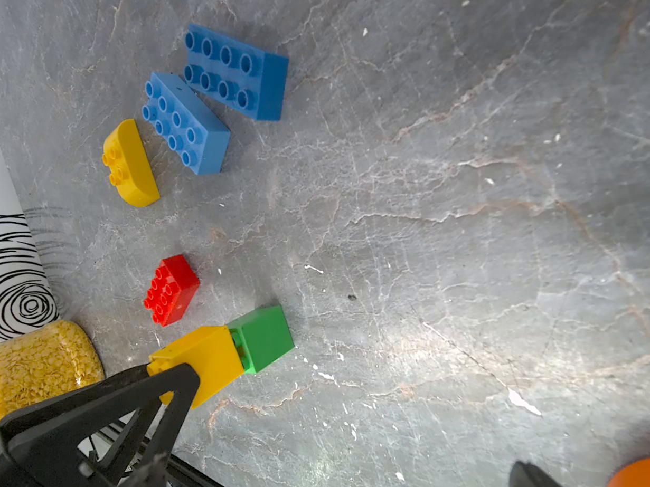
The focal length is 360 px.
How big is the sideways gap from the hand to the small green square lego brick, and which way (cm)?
5.6 centimeters left
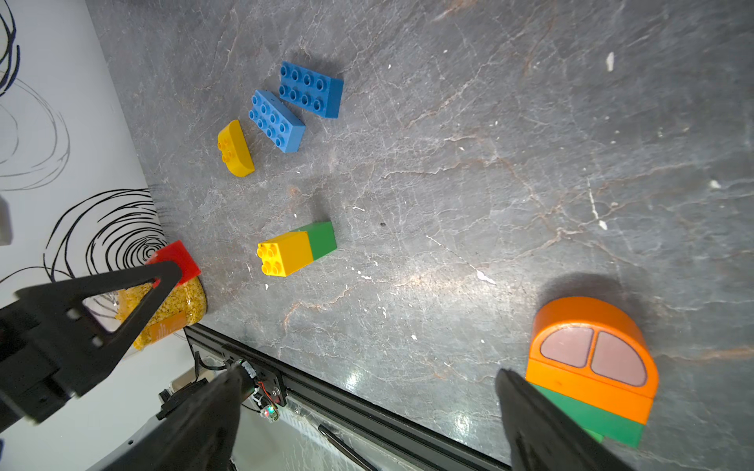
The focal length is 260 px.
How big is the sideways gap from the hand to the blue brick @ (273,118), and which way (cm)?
10.5 centimeters left
